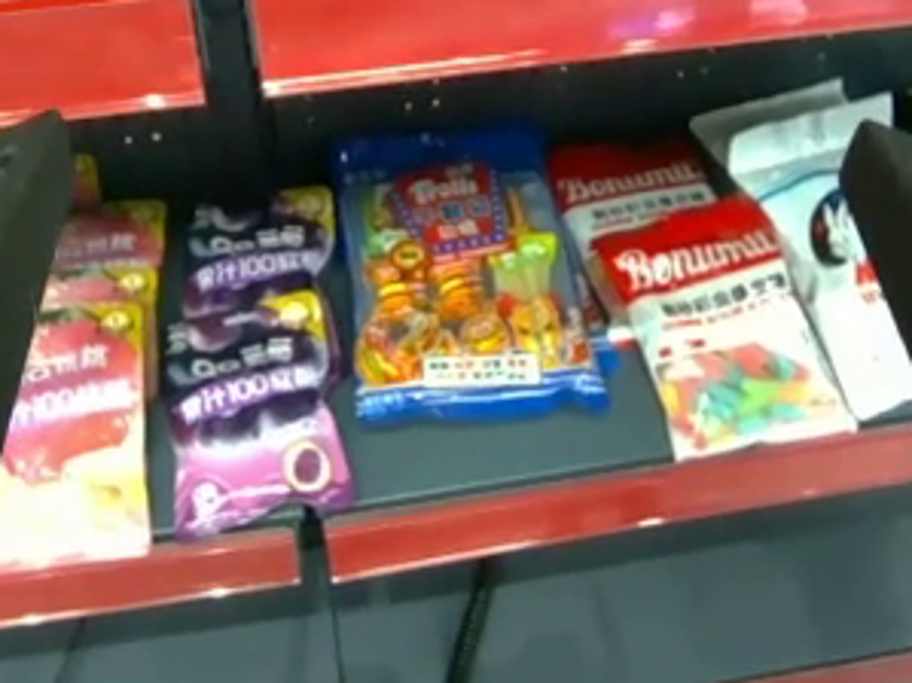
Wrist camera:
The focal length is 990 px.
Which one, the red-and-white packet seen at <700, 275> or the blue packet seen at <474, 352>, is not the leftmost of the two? The red-and-white packet
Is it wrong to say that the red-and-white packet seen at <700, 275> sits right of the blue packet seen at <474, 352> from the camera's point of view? No
